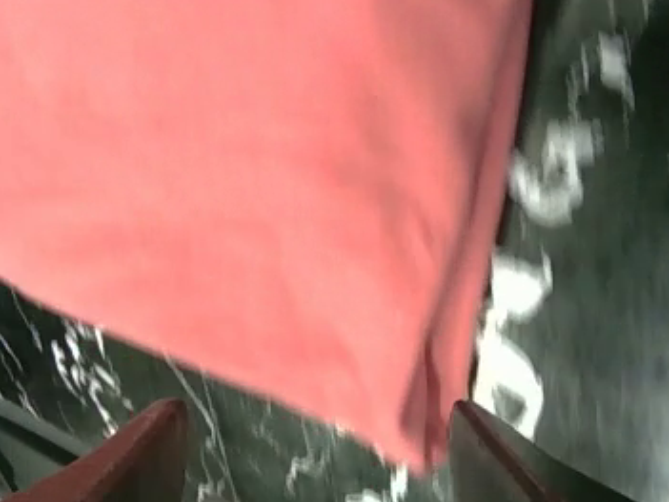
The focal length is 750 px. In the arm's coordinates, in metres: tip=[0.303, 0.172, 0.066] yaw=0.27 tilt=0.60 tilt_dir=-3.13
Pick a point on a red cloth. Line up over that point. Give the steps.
Red cloth: pixel (195, 90)
Going straight down, the gripper lands at: (427, 285)
Gap right in the image ≈ -0.068 m
Gap up in the image ≈ 0.032 m
Image right, in the arm's axes = (cos(yaw), sin(yaw)) = (cos(0.27), sin(0.27)) = (0.964, 0.267)
Image up, in the arm's axes = (-sin(yaw), cos(yaw)) = (-0.267, 0.964)
Move = gap right · image right + gap up · image up = -0.068 · (0.964, 0.267) + 0.032 · (-0.267, 0.964) = (-0.074, 0.013) m
Goal = tip + move = (0.303, 0.172) + (-0.074, 0.013) = (0.229, 0.185) m
Length of the move = √((-0.074)² + 0.013²) = 0.075 m
Already lined up (within 0.02 m)? 0.075 ≥ 0.02, so no
